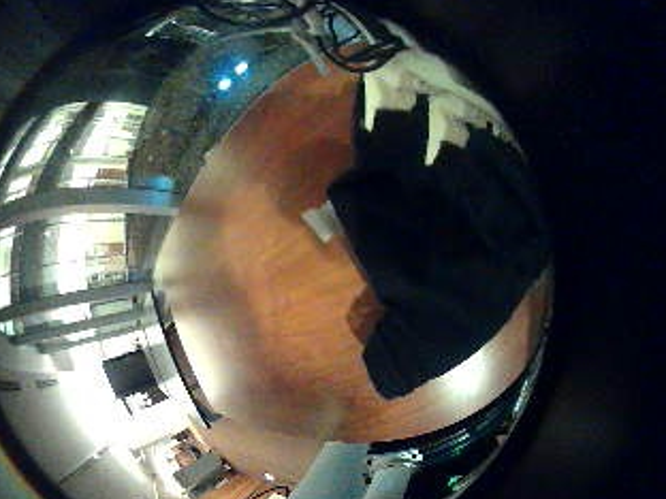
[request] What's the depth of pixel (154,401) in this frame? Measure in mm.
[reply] ~1179 mm
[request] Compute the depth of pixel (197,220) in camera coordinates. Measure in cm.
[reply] ~26.1 cm
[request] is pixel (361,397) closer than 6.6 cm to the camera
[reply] no
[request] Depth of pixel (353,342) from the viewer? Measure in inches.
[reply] ~6.8 in
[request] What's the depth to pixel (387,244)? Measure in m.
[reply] ~0.136 m
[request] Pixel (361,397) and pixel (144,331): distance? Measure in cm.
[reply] ~167.7 cm
